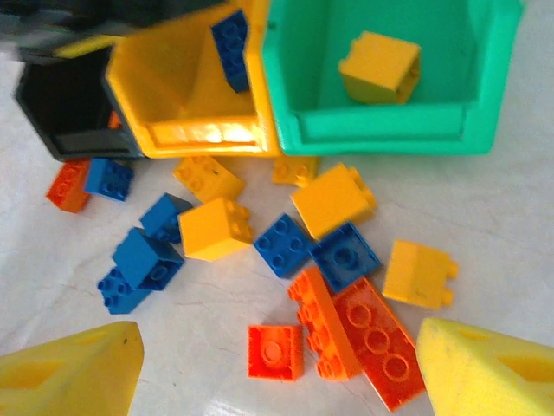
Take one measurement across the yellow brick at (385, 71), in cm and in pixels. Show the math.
Physical size ≈ 5.4 cm
Opposite edges: (340, 60), (418, 80)
Apparent size = √((418 - 340)² + (80 - 60)²) = 81 px
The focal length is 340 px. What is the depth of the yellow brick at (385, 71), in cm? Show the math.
Distance = focal length · physical size / apparent size = 340 · 5.4 / 81 = 22.7 cm
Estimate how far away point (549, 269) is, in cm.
18.0
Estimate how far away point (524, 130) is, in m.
0.200
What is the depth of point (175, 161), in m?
0.306
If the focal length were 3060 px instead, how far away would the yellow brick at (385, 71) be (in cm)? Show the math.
Distance = focal length · physical size / apparent size = 3060 · 5.4 / 81 = 204.0 cm
